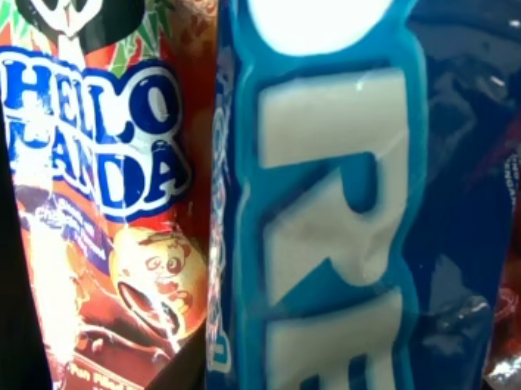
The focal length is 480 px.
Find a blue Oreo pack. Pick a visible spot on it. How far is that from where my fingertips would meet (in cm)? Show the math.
Where the fingertips would meet: pixel (311, 356), depth ≈ 9.5 cm
Blue Oreo pack: pixel (386, 12), depth ≈ 5.3 cm
Ahead = object depth − fingertip depth = 5.3 − 9.5 = -4.2 cm
Right of the fingertips ≈ 0.8 cm
Down from the fingertips ≈ -5.3 cm
Total distance = √(ahead² + right² + down²) = √((-4.2)² + 0.8² + (-5.3)²) = 6.8 cm
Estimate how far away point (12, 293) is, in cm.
10.7
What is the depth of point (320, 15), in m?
0.05
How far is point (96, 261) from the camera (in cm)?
9.4
